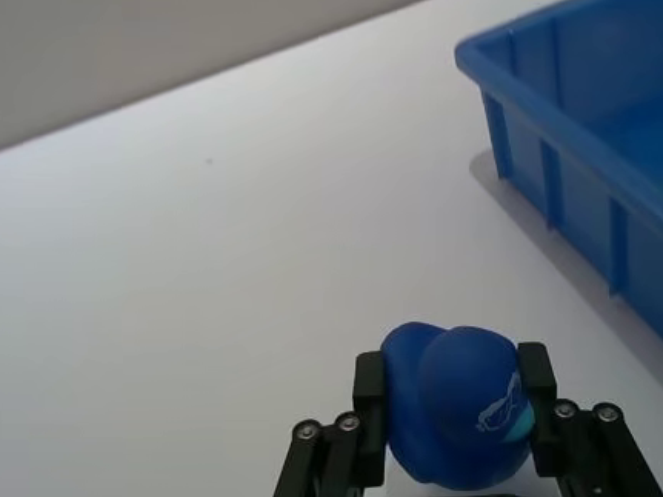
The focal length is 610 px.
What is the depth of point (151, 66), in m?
0.478
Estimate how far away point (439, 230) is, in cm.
28.8
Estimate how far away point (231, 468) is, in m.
0.208
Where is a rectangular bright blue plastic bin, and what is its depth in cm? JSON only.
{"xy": [586, 80], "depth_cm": 31.0}
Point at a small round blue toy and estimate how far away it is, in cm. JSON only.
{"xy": [459, 406], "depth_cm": 15.2}
